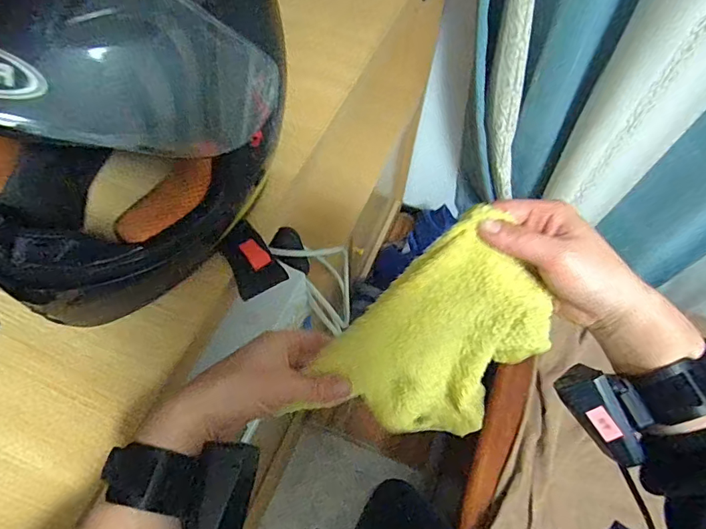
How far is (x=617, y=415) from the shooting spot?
0.32 meters

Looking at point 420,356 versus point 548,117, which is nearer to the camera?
point 420,356

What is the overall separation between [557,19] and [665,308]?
76.0 centimetres

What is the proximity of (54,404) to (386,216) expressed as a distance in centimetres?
121.7

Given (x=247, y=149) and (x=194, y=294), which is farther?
(x=194, y=294)

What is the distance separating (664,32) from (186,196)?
0.81m

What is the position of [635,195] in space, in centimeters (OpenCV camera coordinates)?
(76.2, -18.7, 123.7)

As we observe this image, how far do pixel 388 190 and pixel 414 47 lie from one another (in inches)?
20.03

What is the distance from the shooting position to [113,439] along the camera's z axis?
0.37 m

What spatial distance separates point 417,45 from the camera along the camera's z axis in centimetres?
106.3

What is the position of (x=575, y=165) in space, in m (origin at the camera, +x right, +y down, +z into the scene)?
(0.505, -0.225, 1.039)

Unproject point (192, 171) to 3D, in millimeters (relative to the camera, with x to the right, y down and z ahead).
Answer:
(-127, -73, 363)

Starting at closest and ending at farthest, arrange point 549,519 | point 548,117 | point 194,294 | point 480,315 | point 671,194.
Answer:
point 480,315 → point 194,294 → point 549,519 → point 548,117 → point 671,194

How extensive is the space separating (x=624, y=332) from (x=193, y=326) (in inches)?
13.59

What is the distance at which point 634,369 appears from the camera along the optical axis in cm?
31.4

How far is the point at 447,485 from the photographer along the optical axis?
3.826 ft

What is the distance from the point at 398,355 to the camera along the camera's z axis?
0.35 metres

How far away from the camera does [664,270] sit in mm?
1341

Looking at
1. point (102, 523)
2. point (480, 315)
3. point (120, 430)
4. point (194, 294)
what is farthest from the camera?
point (194, 294)

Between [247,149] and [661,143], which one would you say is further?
[661,143]

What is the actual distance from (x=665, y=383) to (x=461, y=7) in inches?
36.25

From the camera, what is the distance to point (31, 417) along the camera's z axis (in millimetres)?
376

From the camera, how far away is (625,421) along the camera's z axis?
1.035ft
